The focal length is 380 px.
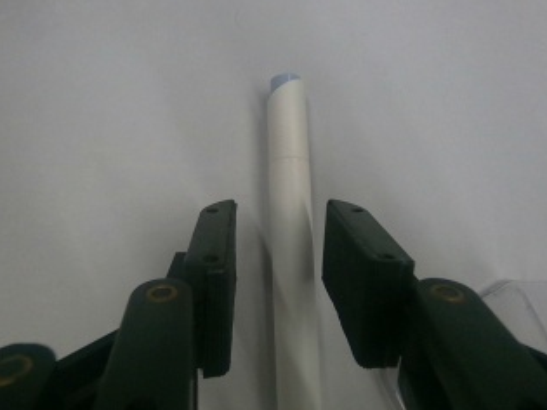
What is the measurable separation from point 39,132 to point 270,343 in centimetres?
9.6

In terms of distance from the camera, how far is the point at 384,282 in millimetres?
72

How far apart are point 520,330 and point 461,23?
11.6cm

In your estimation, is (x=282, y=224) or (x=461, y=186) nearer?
(x=282, y=224)

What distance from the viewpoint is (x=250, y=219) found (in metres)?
0.12

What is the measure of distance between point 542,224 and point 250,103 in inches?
4.51

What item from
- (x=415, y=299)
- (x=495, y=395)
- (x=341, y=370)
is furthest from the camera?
(x=341, y=370)

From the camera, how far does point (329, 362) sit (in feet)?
0.39

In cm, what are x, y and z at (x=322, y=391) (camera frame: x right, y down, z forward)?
(1.5, 5.7, 11.6)

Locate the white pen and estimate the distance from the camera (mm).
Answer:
(290, 214), 99 mm

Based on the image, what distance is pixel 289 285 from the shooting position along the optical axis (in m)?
0.10

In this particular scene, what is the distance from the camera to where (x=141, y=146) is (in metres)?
0.12

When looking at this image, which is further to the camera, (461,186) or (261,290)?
(461,186)

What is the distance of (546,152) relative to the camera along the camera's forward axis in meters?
0.15

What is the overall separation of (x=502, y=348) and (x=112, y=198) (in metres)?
0.10

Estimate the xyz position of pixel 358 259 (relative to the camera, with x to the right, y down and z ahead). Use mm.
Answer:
(17, 11, 76)

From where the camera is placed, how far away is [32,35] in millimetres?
114

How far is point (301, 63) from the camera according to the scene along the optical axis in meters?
0.14
